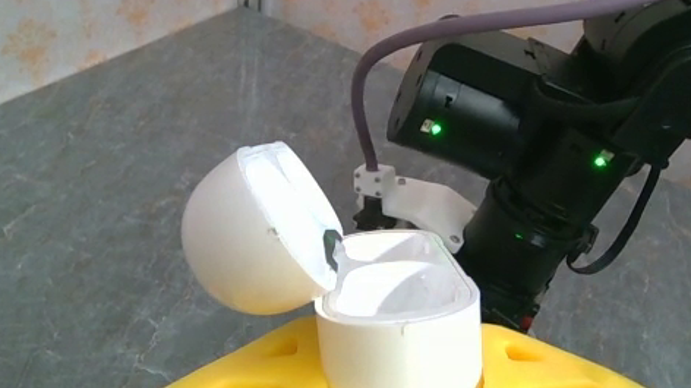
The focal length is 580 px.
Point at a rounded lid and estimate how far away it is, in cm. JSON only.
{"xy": [256, 221], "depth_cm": 6.5}
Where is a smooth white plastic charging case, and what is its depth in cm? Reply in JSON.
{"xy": [397, 306], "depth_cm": 7.2}
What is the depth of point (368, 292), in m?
0.074
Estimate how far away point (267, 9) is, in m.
0.892
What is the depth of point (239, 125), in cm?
60.9
